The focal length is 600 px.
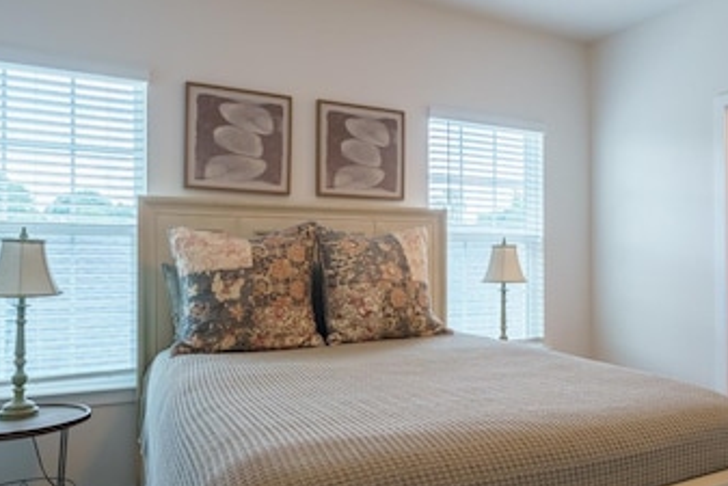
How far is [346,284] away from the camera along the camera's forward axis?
2610 mm

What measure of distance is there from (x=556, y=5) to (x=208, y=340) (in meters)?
2.74

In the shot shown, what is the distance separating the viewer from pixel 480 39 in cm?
372

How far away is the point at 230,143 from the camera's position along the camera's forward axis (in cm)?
310

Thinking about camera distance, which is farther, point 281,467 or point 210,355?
point 210,355

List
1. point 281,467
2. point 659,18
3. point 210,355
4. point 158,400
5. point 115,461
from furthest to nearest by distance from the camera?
point 659,18, point 115,461, point 210,355, point 158,400, point 281,467

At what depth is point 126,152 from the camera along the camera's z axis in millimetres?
2985

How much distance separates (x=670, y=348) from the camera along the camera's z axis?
133 inches

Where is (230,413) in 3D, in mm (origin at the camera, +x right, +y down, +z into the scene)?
(-290, 384, 1362)

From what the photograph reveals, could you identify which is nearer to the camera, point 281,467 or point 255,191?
point 281,467

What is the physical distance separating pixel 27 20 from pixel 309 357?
1.95m

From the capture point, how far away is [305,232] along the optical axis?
9.17 feet

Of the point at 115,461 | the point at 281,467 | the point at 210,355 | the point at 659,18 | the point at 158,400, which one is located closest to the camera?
the point at 281,467

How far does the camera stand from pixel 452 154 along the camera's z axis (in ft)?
12.0

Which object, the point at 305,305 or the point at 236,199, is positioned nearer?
the point at 305,305

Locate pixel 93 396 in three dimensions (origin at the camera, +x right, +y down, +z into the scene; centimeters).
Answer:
(-118, 69, 281)

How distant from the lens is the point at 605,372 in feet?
5.65

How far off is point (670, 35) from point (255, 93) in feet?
8.05

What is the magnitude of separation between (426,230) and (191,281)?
53.8 inches

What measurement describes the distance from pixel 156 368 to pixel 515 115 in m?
2.62

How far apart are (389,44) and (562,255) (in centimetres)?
176

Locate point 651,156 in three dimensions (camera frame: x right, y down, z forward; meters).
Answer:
(1.81, -0.54, 3.57)

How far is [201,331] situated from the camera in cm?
236
